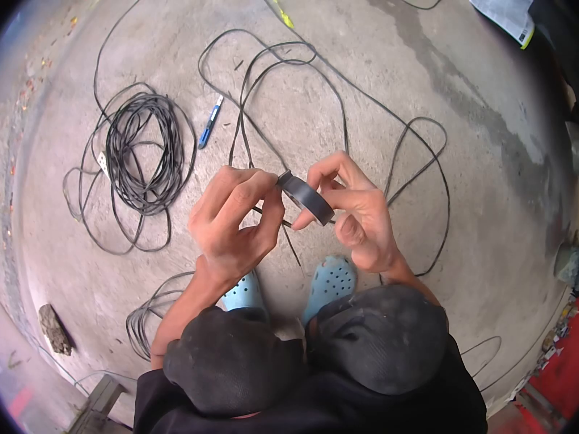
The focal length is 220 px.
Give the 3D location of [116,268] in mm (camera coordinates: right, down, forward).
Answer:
(-578, 169, 566)

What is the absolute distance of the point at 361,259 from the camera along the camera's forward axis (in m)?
0.183

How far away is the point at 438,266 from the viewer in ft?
1.991

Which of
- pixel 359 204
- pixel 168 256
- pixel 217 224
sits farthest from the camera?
pixel 168 256

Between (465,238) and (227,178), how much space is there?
784 mm

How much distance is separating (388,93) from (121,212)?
876mm

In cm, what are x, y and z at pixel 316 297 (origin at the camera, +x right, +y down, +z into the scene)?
(7.1, 20.9, 55.2)

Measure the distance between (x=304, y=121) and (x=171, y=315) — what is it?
1.695 feet

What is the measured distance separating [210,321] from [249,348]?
0.048m

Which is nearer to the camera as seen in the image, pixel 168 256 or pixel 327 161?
pixel 327 161

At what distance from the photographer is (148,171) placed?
54.0 cm

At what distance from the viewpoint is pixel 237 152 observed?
545 millimetres

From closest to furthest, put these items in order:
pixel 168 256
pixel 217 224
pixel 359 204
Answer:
pixel 217 224, pixel 359 204, pixel 168 256

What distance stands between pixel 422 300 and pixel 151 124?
28.36 inches

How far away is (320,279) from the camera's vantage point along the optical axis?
55.7cm

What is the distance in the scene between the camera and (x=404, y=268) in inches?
9.21

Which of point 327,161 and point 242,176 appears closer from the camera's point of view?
point 242,176

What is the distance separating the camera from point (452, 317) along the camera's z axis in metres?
0.606

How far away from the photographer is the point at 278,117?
0.534 meters

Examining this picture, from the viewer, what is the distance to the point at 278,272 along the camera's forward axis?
23.48 inches

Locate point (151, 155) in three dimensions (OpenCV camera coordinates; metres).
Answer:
(-0.392, -0.176, 0.532)

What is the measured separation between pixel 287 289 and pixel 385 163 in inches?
17.37
